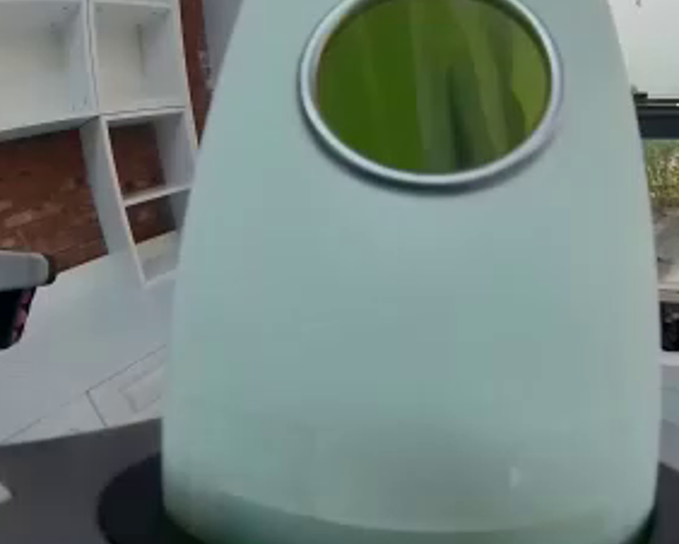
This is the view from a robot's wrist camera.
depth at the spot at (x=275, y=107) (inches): 2.7
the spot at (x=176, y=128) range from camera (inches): 45.1
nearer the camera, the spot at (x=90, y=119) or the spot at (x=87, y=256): spot at (x=90, y=119)
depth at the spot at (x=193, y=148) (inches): 45.1
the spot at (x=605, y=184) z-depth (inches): 2.1
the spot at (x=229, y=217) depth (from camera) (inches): 2.7
